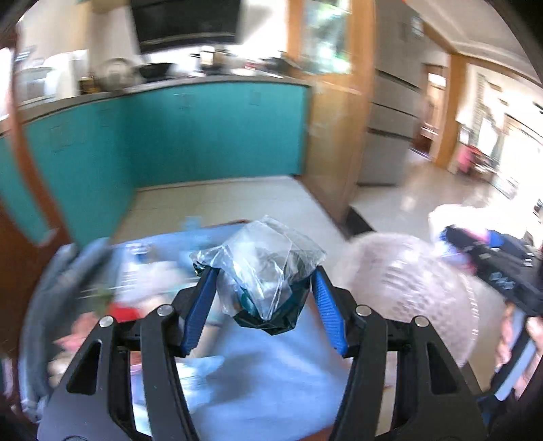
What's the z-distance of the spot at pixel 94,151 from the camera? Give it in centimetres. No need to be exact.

Somewhere near 72 centimetres.

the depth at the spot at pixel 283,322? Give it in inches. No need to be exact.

The depth is 4 inches.

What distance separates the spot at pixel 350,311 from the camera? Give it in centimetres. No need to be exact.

Approximately 7 centimetres.

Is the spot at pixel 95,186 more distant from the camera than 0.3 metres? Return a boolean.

True

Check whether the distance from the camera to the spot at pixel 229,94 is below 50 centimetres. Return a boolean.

False

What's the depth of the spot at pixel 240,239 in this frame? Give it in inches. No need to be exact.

Roughly 5 inches.

